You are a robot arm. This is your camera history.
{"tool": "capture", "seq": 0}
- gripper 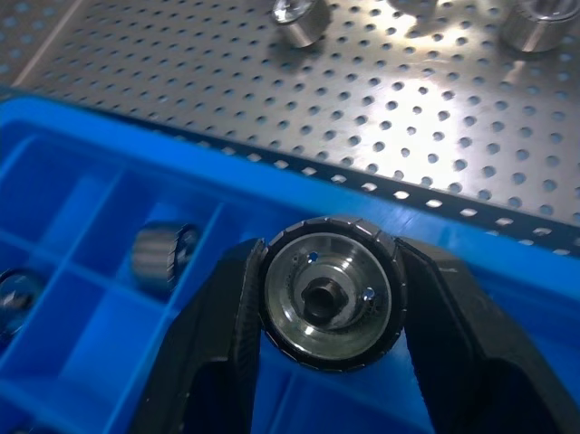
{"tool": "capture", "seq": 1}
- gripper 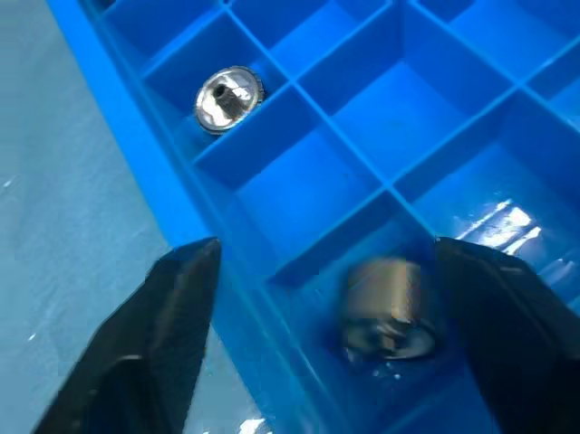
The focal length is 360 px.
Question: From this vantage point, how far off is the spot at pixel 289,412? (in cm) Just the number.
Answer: 9

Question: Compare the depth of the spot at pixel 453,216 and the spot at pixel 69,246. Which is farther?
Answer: spot at pixel 69,246

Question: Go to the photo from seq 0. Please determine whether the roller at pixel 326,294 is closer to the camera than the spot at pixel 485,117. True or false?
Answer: true

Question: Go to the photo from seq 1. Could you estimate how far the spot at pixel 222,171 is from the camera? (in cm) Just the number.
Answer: 16

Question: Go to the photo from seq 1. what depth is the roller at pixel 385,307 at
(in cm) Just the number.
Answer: 10

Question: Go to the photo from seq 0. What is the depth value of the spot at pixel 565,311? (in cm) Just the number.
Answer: 11

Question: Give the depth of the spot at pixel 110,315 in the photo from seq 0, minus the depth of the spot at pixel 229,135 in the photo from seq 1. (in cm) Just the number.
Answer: 3

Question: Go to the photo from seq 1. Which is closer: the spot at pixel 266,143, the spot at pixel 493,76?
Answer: spot at pixel 493,76

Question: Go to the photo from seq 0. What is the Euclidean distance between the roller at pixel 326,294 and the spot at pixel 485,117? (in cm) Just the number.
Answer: 19

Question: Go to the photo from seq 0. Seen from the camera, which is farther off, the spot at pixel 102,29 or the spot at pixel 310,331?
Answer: spot at pixel 102,29

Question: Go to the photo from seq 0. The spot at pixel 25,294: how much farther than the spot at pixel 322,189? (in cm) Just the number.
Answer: 5

